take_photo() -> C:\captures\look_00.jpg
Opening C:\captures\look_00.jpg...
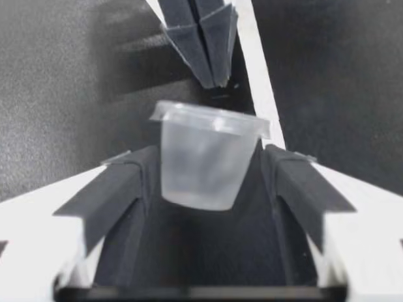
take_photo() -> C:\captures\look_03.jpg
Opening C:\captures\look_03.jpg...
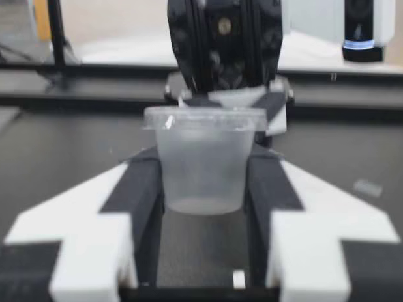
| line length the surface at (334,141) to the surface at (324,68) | 275 mm. |
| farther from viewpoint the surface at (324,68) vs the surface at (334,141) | The surface at (324,68). |
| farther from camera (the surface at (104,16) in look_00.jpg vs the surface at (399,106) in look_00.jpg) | The surface at (104,16) in look_00.jpg. |
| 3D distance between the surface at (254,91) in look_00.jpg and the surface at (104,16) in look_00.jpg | 92 mm. |
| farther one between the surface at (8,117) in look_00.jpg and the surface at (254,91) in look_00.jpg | The surface at (8,117) in look_00.jpg. |
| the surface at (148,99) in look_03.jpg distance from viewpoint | 654 mm. |
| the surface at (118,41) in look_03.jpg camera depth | 863 mm. |
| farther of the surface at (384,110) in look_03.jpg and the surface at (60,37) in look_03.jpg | The surface at (60,37) in look_03.jpg. |
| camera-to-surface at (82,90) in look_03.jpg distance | 728 mm. |
